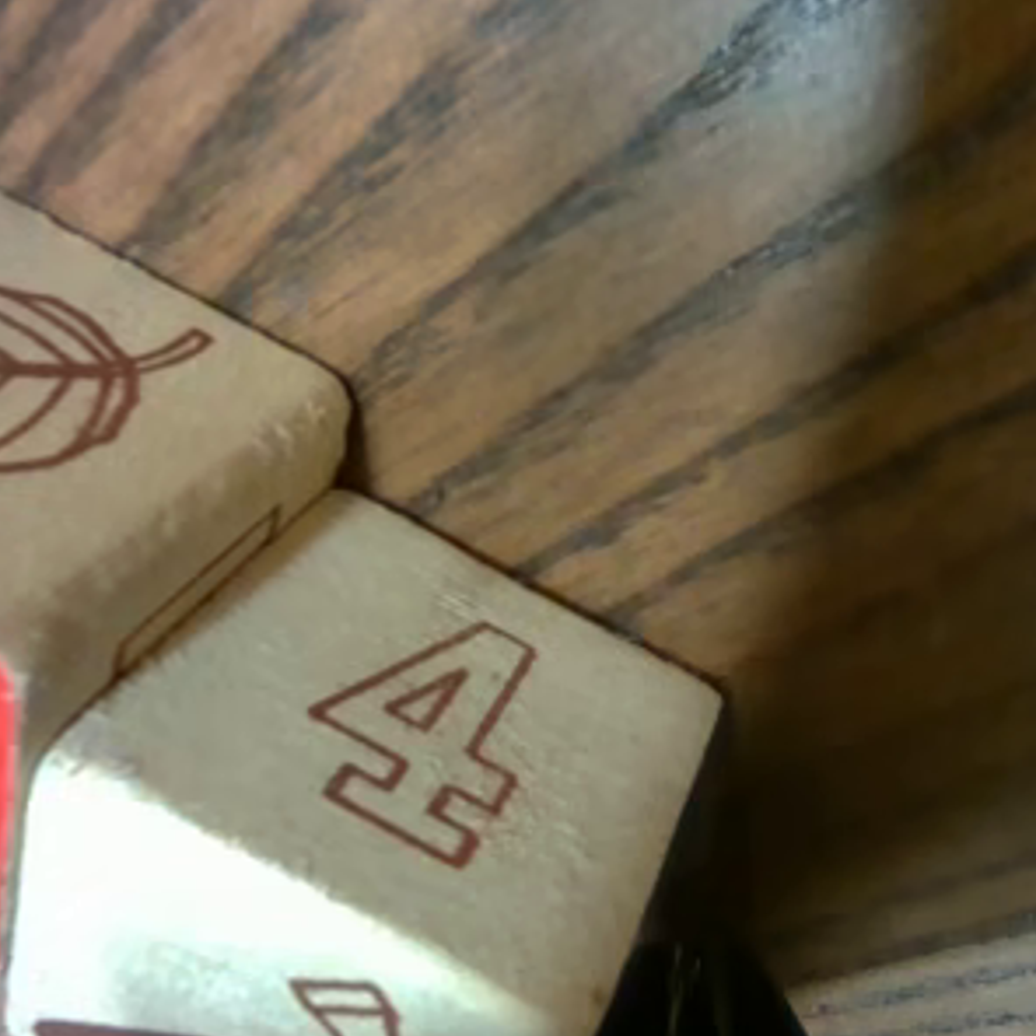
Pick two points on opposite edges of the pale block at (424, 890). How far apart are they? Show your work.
Actual span ≈ 3.0 cm
Endpoints: (89, 714), (610, 988)
Span in the image = √((610 - 89)² + (988 - 714)²) = 589 px
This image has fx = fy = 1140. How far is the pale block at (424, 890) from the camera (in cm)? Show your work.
Distance = focal length · actual span / span in the image = 1140 · 3.0 / 589 = 5.8 cm
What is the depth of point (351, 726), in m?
0.063
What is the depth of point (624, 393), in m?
0.070
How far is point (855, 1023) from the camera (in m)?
0.095
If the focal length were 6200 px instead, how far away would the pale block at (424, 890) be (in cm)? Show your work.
Distance = focal length · actual span / span in the image = 6200 · 3.0 / 589 = 31.6 cm
